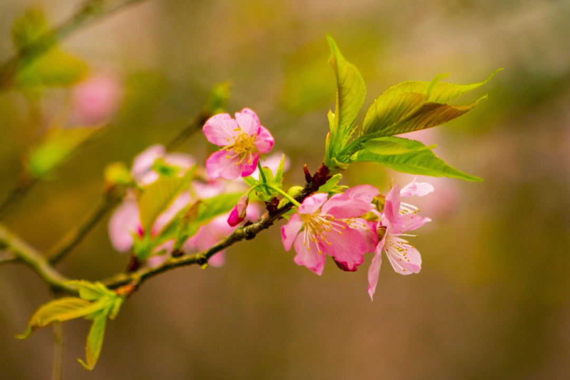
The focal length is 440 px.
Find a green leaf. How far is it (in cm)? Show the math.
Pixel: (417, 106)
Opposite edges: (364, 121), (500, 69)
Apparent size = √((500 − 364)² + (121 − 69)²) = 146 px
Actual size ≈ 5.5 cm
Distance from the camera = focal length × actual size / apparent size = 440 × 5.5 / 146 = 16.6 cm
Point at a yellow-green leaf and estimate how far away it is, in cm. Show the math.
Pixel: (414, 160)
Opposite edges: (360, 150), (482, 180)
Apparent size = √((482 − 360)² + (180 − 150)²) = 126 px
Actual size ≈ 4.8 cm
Distance from the camera = focal length × actual size / apparent size = 440 × 4.8 / 126 = 16.8 cm
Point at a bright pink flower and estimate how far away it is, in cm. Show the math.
Pixel: (396, 229)
Opposite edges: (371, 297), (414, 179)
Apparent size = √((414 − 371)² + (297 − 179)²) = 126 px
Actual size ≈ 5.6 cm
Distance from the camera = focal length × actual size / apparent size = 440 × 5.6 / 126 = 19.6 cm
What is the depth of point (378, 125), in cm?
17.0
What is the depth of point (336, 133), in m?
0.17
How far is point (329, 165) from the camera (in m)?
0.18
